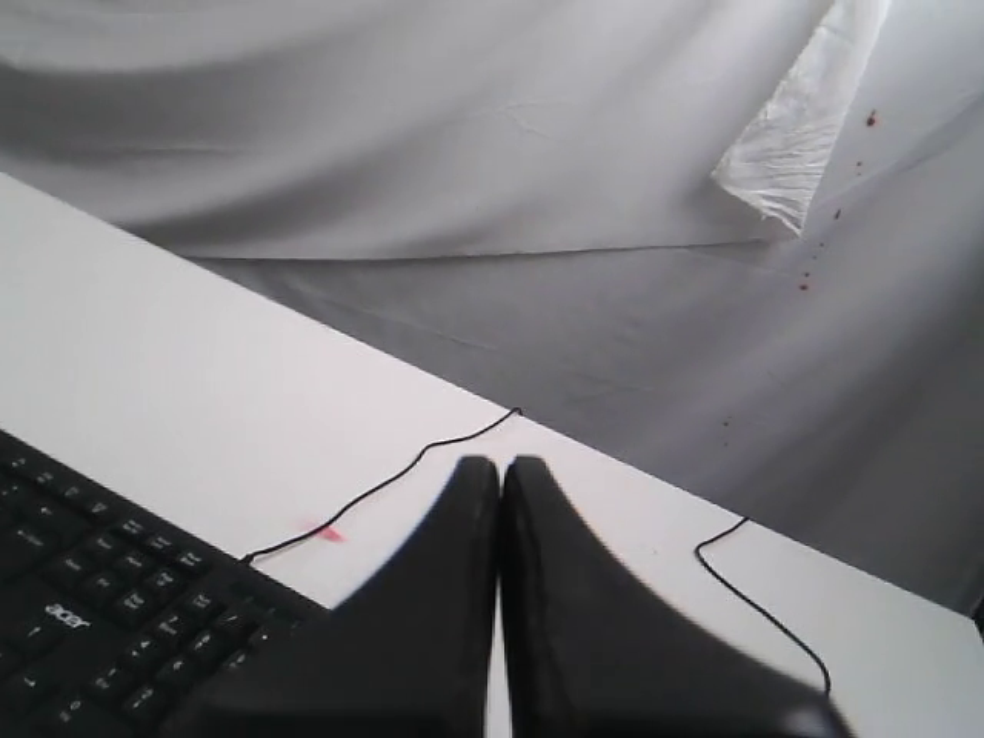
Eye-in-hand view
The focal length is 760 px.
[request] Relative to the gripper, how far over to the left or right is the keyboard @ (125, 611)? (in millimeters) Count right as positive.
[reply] -170
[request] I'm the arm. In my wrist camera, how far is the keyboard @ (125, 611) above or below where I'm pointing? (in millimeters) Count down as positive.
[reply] +171
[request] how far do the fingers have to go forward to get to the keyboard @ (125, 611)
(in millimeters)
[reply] 192
